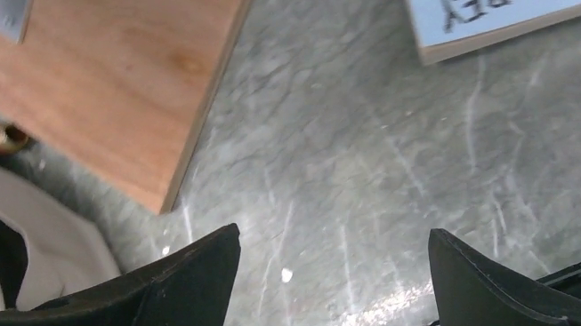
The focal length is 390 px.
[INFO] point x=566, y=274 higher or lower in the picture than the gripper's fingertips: Lower.
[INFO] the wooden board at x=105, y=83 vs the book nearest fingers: The book.
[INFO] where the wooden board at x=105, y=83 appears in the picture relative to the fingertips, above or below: Above.
